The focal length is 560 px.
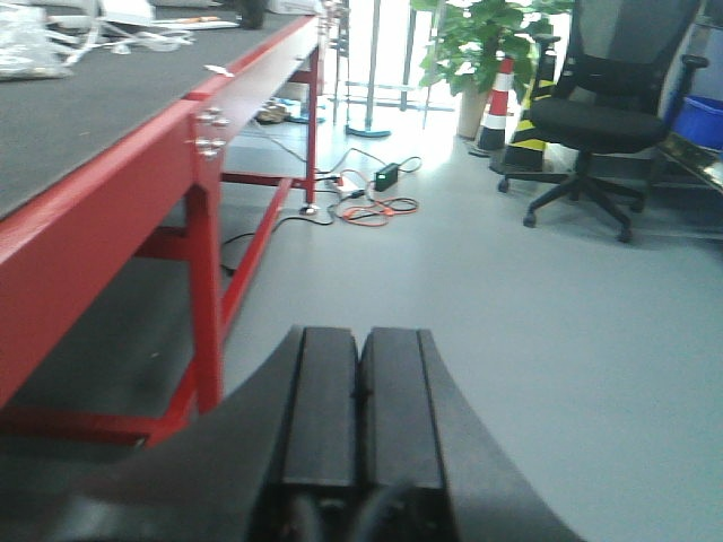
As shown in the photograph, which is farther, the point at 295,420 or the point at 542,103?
the point at 542,103

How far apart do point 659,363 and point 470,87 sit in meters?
2.016

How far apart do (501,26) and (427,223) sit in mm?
1355

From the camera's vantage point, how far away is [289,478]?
7.8 cm

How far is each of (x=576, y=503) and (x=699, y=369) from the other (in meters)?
0.680

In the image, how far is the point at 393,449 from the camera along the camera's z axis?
0.083 m

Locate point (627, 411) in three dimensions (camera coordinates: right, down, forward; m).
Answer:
(0.672, 0.405, 1.373)

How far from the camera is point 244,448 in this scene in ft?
0.254

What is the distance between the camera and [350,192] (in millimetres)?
2402

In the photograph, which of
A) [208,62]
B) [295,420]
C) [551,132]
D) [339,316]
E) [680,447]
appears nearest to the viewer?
[295,420]

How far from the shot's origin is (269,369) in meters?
0.103

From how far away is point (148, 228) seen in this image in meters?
0.594

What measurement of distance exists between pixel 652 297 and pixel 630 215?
0.726m

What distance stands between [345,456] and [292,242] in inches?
76.26

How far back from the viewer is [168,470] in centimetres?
7.1

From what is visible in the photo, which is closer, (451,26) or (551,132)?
(551,132)

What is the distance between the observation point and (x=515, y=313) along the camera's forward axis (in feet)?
5.607

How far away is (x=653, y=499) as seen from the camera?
115.1 cm

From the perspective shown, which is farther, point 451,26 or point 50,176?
point 451,26

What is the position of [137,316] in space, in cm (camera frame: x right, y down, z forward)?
(-58.9, 19.7, 154.9)

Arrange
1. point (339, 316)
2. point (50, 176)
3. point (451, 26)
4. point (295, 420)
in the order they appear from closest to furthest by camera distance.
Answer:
point (295, 420), point (50, 176), point (339, 316), point (451, 26)

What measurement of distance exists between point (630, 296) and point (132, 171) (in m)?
1.747

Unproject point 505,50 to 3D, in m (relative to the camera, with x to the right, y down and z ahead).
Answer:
(0.787, -0.994, 2.868)
